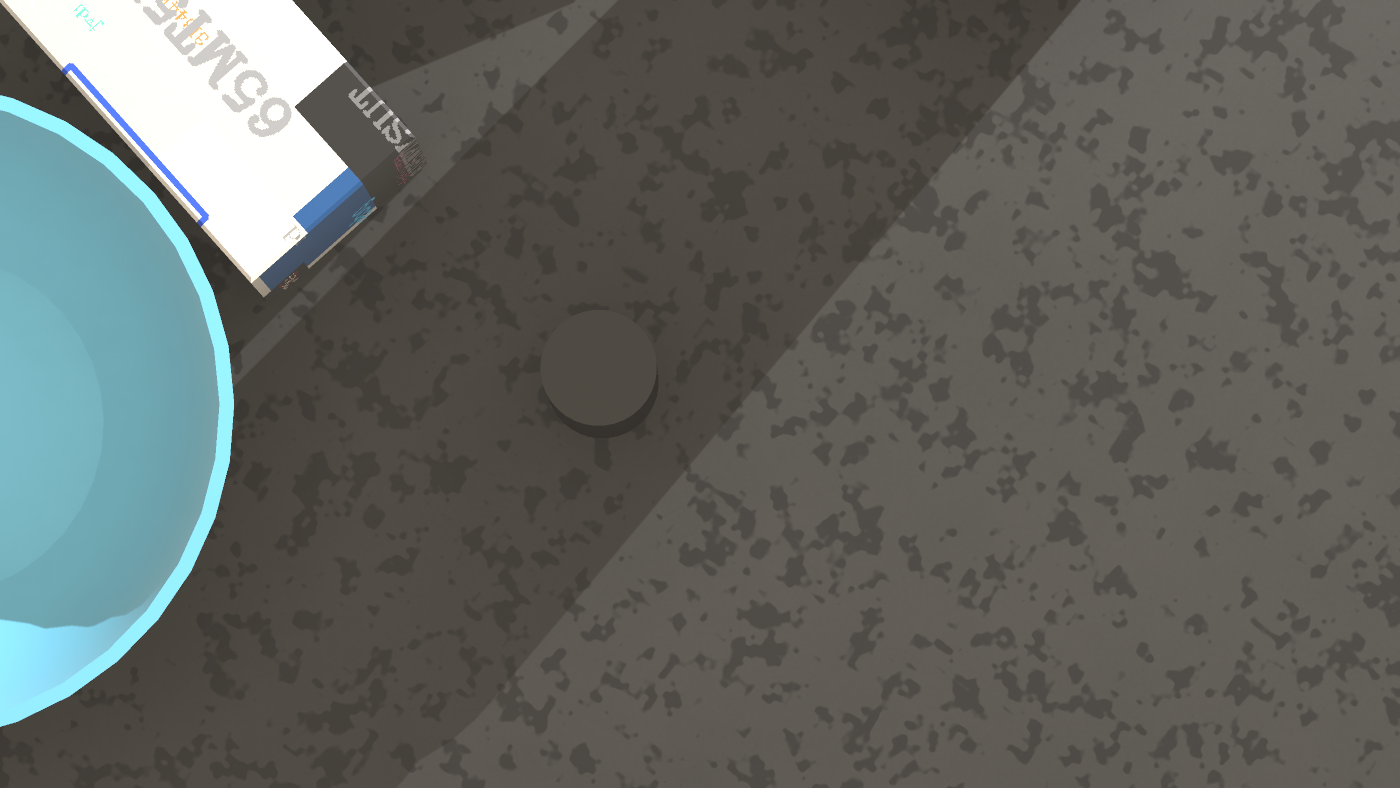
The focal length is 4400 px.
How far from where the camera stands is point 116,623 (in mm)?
903

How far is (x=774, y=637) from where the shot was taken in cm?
93.4

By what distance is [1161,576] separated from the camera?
0.935 m

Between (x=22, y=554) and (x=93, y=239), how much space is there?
0.069 metres

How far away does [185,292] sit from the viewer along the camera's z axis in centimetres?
90.7

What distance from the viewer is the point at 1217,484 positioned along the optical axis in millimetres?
937

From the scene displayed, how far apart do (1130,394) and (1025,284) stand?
32 mm

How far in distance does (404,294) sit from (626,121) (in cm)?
6.0

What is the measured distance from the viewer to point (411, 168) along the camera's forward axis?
93.3 centimetres

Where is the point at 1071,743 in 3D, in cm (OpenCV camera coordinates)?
(7.9, 7.4, 93.2)

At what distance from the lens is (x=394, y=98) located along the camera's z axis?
37.21 inches

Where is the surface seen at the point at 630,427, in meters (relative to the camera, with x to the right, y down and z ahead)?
(-0.015, 0.007, 0.931)

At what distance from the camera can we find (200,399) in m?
0.910

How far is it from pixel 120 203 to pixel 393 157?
5.8 centimetres

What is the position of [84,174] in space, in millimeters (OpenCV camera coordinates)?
(-127, -45, 912)

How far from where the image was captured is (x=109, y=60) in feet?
2.975

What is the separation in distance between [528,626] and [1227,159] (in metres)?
0.180

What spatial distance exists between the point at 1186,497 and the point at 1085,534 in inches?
0.90
